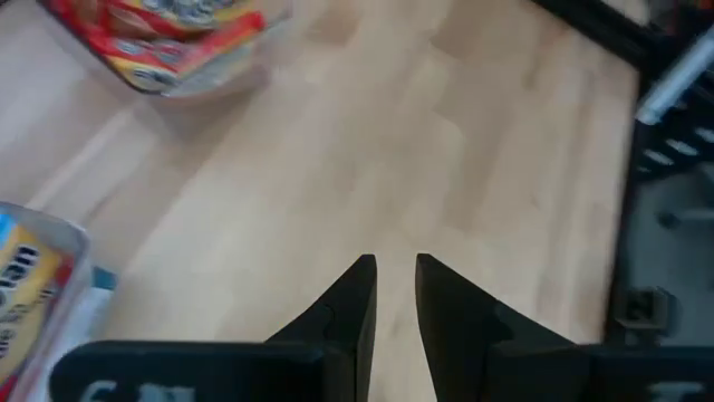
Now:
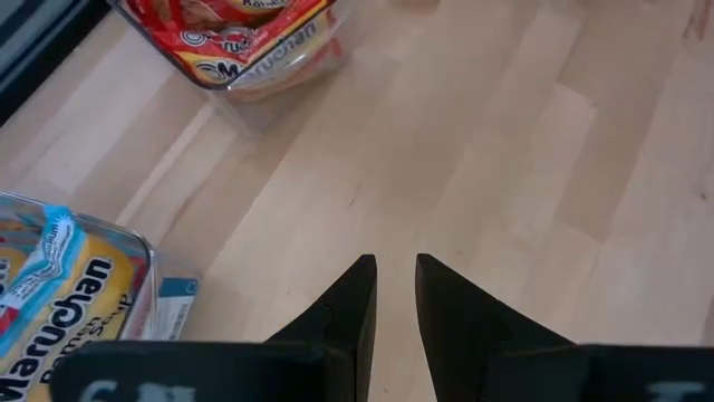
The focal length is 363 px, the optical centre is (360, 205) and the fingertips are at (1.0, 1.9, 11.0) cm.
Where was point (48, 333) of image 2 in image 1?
out of view
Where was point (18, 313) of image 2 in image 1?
out of view
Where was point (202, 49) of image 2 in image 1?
[136, 57]
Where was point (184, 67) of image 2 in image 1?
[118, 71]
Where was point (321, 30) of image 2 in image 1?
[249, 52]
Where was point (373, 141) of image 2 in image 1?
[290, 152]
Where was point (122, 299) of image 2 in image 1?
[45, 288]
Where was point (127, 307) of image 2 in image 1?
[52, 296]
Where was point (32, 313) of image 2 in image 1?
out of view
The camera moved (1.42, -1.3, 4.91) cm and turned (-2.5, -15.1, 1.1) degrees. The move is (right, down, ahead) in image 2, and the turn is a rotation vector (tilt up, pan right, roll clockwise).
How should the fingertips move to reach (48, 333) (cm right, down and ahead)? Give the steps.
Match in image 1: out of view, so can't triangulate
Depth ~ 18.2 cm
Right of the camera ~ -15.9 cm
Down from the camera ~ 6.5 cm
Offset = (right, down, depth) - fingertips = (-15.9, 6.5, 18.2) - (1.0, 1.9, 11.0) = (-16.9, 4.6, 7.2) cm
Between the fingers? no
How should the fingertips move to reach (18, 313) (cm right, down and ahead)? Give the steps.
Match in image 1: out of view, so can't triangulate
Depth ~ 17.8 cm
Right of the camera ~ -17.0 cm
Down from the camera ~ 5.4 cm
Offset = (right, down, depth) - fingertips = (-17.0, 5.4, 17.8) - (1.0, 1.9, 11.0) = (-18.0, 3.5, 6.8) cm
Between the fingers? no
